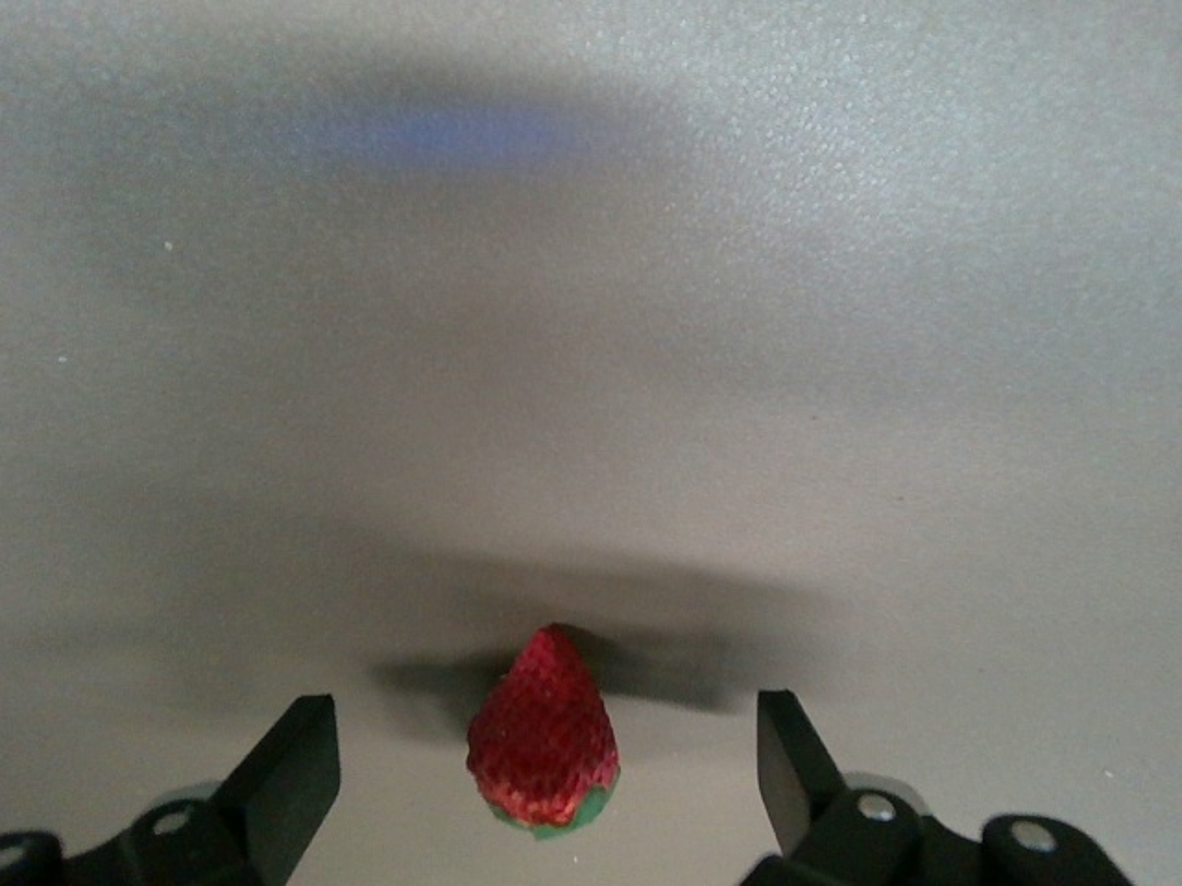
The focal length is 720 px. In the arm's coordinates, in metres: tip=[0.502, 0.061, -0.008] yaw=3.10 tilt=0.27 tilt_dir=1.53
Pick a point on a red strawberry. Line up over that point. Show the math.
Red strawberry: pixel (543, 752)
Where the gripper would land: (548, 705)
Error right in the image ~ 0.001 m
Error up in the image ~ 0.010 m, after correcting for the viewing angle (in raw pixels, the point is below the landing spot)
Image right, in the arm's axes = (cos(yaw), sin(yaw)) = (cos(3.10), sin(3.10)) = (-0.999, 0.042)
Image up, in the arm's axes = (-sin(yaw), cos(yaw)) = (-0.042, -0.999)
Move = error right * image right + error up * image up = 0.001 * (-0.999, 0.042) + 0.010 * (-0.042, -0.999) = (-0.001, -0.010) m
Goal = tip + move = (0.502, 0.061) + (-0.001, -0.010) = (0.501, 0.051) m
Length of the move = sqrt((-0.001)**2 + (-0.010)**2) = 0.010 m
Lined up before the move (within 0.02 m)? 0.010 < 0.02, so yes
